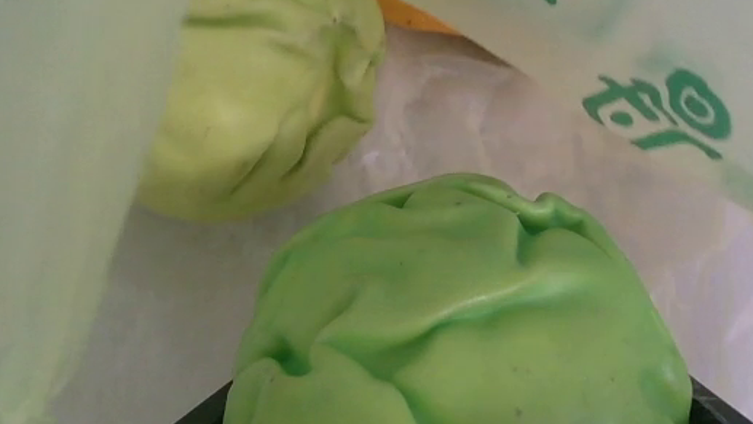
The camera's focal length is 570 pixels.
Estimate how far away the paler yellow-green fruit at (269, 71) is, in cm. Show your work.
Real span ~ 4.4 cm
Edges: (180, 49), (372, 98)
Span in pixels = sqrt((372 - 180)**2 + (98 - 49)**2) = 198 px
Depth = focal length * real span / span in pixels = 570 * 4.4 / 198 = 12.7 cm
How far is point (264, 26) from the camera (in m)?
0.127
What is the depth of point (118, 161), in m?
0.137
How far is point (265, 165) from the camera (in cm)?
13.3
